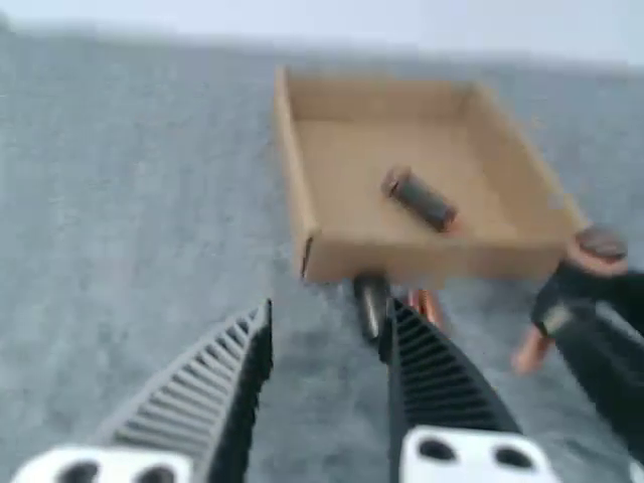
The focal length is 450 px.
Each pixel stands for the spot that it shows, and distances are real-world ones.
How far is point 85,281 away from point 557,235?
251 millimetres

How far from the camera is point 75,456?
0.239ft

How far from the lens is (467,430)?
0.256 feet

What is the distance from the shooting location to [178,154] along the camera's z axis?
0.281m

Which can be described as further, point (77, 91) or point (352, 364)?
point (77, 91)

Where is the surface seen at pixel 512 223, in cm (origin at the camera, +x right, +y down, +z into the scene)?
(12.5, -1.4, 29.8)

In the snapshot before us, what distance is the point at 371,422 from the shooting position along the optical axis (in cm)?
19.6

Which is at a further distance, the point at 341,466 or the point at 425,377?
the point at 341,466

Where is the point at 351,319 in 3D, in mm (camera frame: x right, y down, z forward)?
(15, 37, 225)

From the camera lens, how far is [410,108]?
353 millimetres

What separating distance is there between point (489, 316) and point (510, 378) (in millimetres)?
34

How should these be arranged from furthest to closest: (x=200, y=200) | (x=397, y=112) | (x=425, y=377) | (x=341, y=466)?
(x=397, y=112), (x=200, y=200), (x=341, y=466), (x=425, y=377)

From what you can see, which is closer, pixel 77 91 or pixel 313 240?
pixel 313 240

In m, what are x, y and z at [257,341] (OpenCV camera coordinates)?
(-0.016, 0.024, 0.111)

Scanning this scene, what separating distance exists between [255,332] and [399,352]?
0.035 m

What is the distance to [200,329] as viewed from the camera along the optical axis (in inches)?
8.13

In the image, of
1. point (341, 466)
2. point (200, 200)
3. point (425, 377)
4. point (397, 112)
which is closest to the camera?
point (425, 377)

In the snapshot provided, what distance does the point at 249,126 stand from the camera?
12.45 inches

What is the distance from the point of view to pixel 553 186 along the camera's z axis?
0.273 metres

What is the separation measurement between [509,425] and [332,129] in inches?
11.36

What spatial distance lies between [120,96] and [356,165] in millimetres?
169

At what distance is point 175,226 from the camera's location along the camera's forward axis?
0.242 meters

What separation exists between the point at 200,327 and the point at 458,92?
265mm
